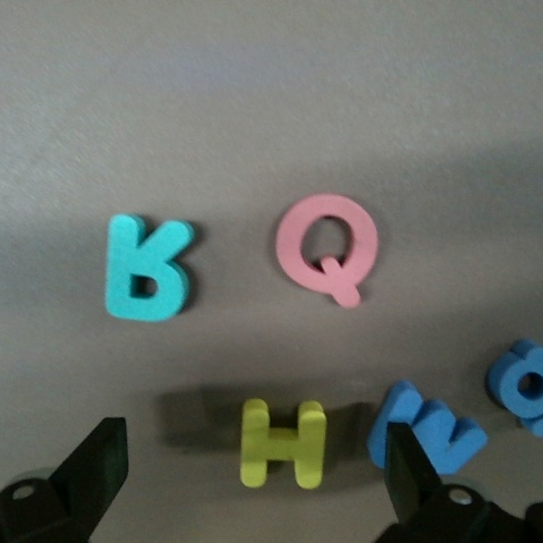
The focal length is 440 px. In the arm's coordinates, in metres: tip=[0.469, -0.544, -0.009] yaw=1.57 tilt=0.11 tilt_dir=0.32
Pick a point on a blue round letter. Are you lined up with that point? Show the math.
Blue round letter: pixel (534, 388)
Where the gripper would land: (257, 443)
Gap right in the picture ≈ 0.099 m
Gap up in the picture ≈ 0.023 m
Picture right, in the arm's axes = (cos(yaw), sin(yaw)) = (cos(1.57), sin(1.57)) = (0.001, 1.000)
Picture up, in the arm's axes = (-sin(yaw), cos(yaw)) = (-1.000, 0.001)
Move = gap right · picture right + gap up · picture up = 0.099 · (0.001, 1.000) + 0.023 · (-1.000, 0.001) = (-0.023, 0.099) m
New position = tip + move = (0.469, -0.544) + (-0.023, 0.099) = (0.446, -0.445) m
Length of the move = √((-0.023)² + 0.099²) = 0.102 m
Lined up (within 0.02 m)? 0.102 ≥ 0.02, so no
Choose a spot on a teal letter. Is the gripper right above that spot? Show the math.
Teal letter: pixel (149, 269)
Where the gripper would land: (257, 443)
Gap right in the picture ≈ -0.032 m
Gap up in the picture ≈ 0.069 m
Picture right, in the arm's axes = (cos(yaw), sin(yaw)) = (cos(1.57), sin(1.57)) = (0.001, 1.000)
Picture up, in the arm's axes = (-sin(yaw), cos(yaw)) = (-1.000, 0.001)
Move = gap right · picture right + gap up · picture up = -0.032 · (0.001, 1.000) + 0.069 · (-1.000, 0.001) = (-0.069, -0.032) m
New position = tip + move = (0.469, -0.544) + (-0.069, -0.032) = (0.400, -0.576) m
Length of the move = √((-0.069)² + (-0.032)²) = 0.076 m
Lined up (within 0.02 m)? 0.076 ≥ 0.02, so no
